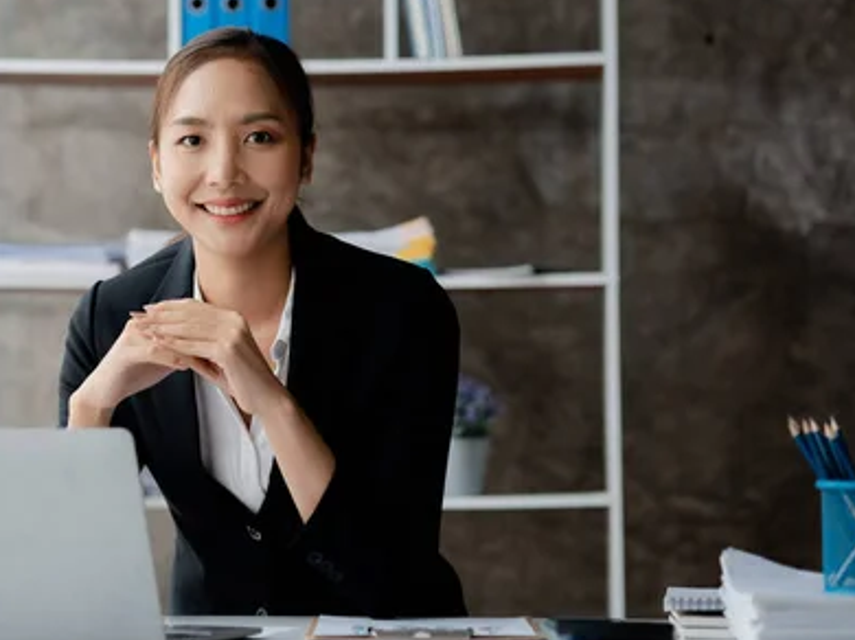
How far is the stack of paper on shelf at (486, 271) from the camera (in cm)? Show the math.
Edges: (438, 277), (535, 269)
Actual size across the line of sight ≈ 18.3 cm
Apparent size = √((535 - 438)² + (277 - 269)²) = 97 px
Focal length ≈ 1850 px
Distance = focal length × actual size / apparent size = 1850 × 18.3 / 97 = 349.0 cm
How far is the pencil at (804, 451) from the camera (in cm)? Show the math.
Edges: (789, 415), (821, 479)
Actual size across the line of sight ≈ 6.6 cm
Apparent size = √((821 - 789)² + (479 - 415)²) = 72 px
Distance = focal length × actual size / apparent size = 1850 × 6.6 / 72 = 169.6 cm
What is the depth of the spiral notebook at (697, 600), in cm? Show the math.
Edges: (663, 600), (723, 601)
Actual size across the line of sight ≈ 6.1 cm
Apparent size = √((723 - 663)² + (601 - 600)²) = 60 px
Distance = focal length × actual size / apparent size = 1850 × 6.1 / 60 = 188.1 cm
